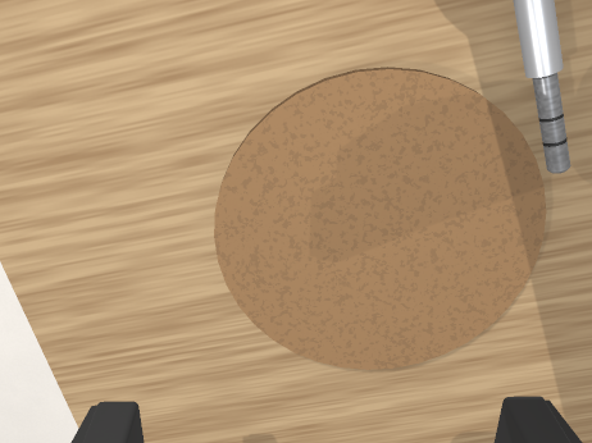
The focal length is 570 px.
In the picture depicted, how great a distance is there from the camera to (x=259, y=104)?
0.554 ft

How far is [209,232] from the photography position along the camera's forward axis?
0.608 ft

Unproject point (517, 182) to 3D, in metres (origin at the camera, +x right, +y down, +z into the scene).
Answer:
(0.066, -0.012, 0.174)

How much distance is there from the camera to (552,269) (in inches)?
7.52

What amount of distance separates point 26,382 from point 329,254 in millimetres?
125

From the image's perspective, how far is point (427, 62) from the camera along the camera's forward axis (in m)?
0.164

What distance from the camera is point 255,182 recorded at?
17.4 centimetres

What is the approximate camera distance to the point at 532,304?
0.196 metres

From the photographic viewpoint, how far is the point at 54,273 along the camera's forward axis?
19.2 cm

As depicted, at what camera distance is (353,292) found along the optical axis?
190 millimetres

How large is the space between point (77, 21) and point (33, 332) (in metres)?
0.109

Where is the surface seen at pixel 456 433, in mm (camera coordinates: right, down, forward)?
(61, 81, 219)

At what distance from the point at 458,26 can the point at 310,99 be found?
4.5cm
